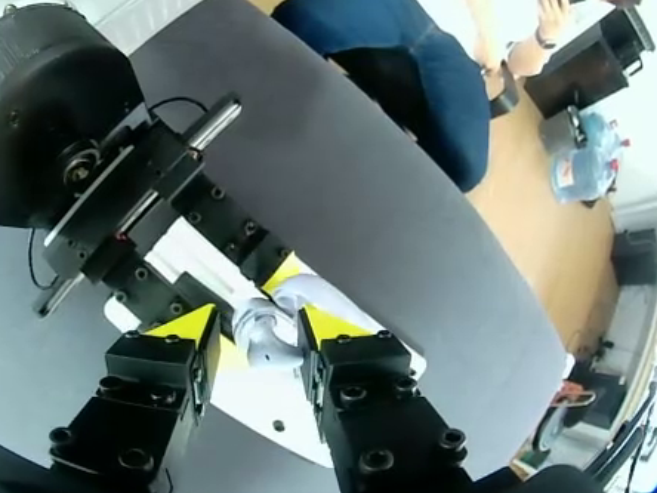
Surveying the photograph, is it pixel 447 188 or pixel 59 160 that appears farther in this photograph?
pixel 447 188

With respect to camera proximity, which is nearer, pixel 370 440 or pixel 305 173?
pixel 370 440

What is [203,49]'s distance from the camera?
0.263m

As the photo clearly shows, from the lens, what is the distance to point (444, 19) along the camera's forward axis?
2.029 ft

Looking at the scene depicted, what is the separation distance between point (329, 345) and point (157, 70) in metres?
0.309

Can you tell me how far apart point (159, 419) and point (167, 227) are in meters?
0.222

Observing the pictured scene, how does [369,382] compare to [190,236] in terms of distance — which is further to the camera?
[190,236]

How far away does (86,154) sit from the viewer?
66 mm

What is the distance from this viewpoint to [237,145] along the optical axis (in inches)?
10.81

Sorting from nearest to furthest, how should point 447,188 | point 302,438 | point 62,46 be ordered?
1. point 62,46
2. point 302,438
3. point 447,188

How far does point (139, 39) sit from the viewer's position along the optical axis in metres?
0.229

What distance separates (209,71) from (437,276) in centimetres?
32.9

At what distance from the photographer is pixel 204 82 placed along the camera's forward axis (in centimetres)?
26.4

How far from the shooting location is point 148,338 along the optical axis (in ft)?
0.286

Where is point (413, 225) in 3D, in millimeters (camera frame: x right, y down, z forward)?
(92, -20, 331)

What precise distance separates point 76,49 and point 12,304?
1.042 ft

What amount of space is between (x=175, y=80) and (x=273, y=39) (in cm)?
12.0

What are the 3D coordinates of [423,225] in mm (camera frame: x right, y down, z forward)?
(106, -20, 336)

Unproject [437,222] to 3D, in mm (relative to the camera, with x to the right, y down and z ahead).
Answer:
(124, -23, 342)

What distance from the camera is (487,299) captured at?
0.367 m

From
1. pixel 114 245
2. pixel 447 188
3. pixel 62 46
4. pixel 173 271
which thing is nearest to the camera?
pixel 62 46

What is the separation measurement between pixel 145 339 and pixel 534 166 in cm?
194.2

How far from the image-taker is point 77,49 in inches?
1.82
